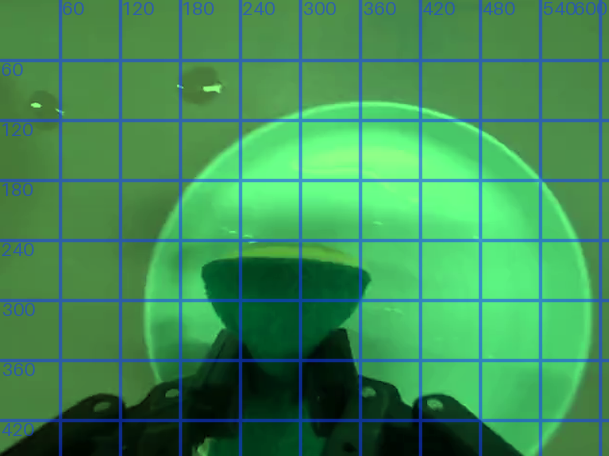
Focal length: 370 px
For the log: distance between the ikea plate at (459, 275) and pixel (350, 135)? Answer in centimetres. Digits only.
7.9
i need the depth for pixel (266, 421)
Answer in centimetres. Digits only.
12.5
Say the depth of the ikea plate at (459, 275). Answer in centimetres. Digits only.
16.5
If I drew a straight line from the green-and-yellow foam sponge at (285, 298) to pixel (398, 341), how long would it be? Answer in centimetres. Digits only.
7.3
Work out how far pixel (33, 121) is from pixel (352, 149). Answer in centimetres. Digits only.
14.6
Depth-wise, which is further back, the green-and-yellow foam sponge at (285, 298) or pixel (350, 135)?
pixel (350, 135)
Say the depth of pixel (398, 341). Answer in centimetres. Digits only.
16.9
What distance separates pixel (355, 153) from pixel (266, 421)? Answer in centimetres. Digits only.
10.9
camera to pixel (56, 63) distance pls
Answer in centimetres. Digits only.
16.7
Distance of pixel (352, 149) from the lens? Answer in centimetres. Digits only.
15.8
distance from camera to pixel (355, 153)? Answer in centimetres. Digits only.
15.9
